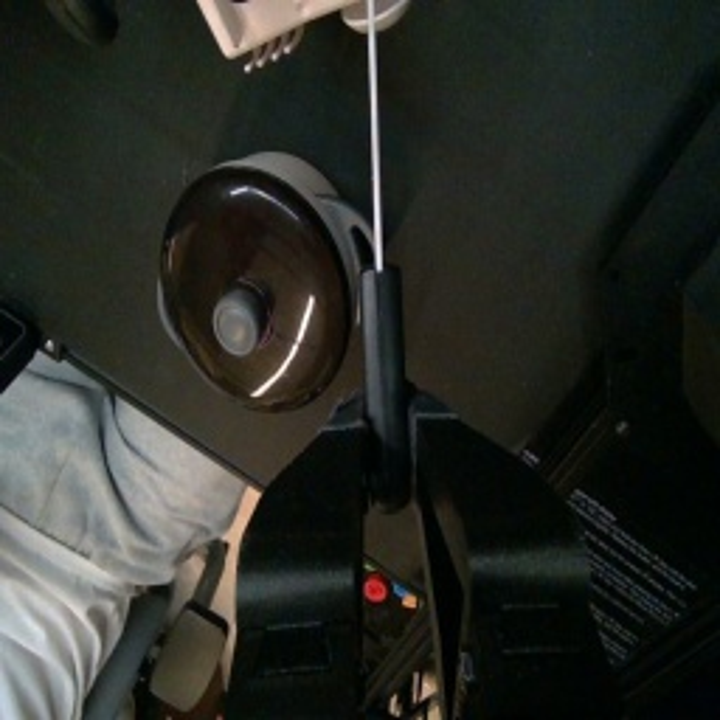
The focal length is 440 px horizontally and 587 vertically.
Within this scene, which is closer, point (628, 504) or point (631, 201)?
point (631, 201)

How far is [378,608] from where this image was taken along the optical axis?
679mm

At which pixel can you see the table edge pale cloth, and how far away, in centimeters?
(71, 535), 65.3 centimeters

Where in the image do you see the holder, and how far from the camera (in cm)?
[282, 23], 16.3 cm

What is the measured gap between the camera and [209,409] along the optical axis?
0.379 meters

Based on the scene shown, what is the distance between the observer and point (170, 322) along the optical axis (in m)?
0.276

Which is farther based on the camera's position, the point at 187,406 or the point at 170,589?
the point at 170,589

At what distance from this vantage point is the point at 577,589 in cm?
7.2

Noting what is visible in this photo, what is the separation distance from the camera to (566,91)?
0.232 metres

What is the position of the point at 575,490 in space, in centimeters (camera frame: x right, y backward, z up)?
(15.8, -32.2, -7.1)

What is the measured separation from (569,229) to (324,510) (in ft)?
0.766

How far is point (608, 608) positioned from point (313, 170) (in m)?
0.353

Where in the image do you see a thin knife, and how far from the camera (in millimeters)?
[378,310], 120 millimeters

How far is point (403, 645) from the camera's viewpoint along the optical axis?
1.454 feet

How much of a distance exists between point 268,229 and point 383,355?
0.132 metres

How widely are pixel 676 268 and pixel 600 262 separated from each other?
0.038m

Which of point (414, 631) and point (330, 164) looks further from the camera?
point (414, 631)

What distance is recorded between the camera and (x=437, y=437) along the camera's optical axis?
105mm

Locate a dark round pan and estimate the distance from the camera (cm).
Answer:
(254, 282), 24.0 cm

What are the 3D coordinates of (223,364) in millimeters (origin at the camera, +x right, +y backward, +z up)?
(-81, -264, -1)

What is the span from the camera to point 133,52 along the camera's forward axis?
0.895 ft
